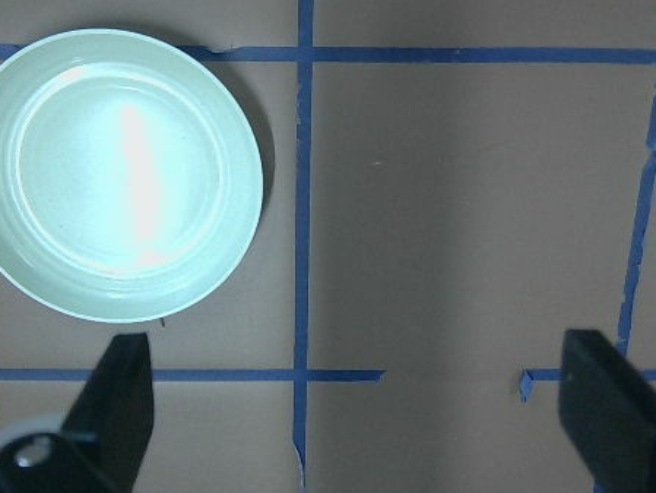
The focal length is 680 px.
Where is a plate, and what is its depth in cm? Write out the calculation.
Location: (110, 179)
Opposite edges: (109, 29), (109, 321)
Size in the image = 321 - 29 = 292 px
Real size ≈ 19.7 cm
Distance = focal length · real size / size in the image = 680 · 19.7 / 292 = 45.9 cm
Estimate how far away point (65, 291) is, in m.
0.474
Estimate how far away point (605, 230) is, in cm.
48.4
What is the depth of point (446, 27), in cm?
44.5
